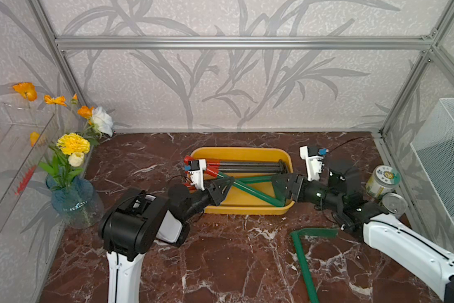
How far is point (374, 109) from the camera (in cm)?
120.9
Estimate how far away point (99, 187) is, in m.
1.065
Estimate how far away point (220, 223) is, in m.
0.978
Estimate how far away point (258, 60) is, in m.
1.044
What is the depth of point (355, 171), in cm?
63.8
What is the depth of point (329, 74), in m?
1.086
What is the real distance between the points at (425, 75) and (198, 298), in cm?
102.2
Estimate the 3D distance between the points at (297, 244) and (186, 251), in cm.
33.4
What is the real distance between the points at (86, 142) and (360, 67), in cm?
92.0
